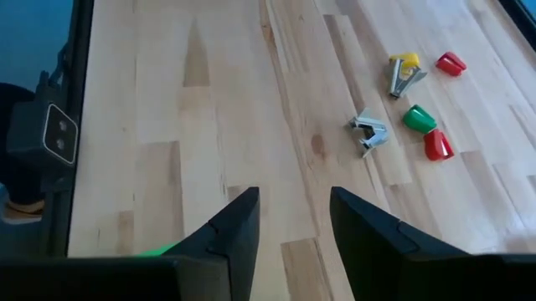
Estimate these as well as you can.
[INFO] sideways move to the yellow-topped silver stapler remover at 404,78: 0.173 meters right
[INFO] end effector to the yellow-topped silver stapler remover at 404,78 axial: 0.299 meters
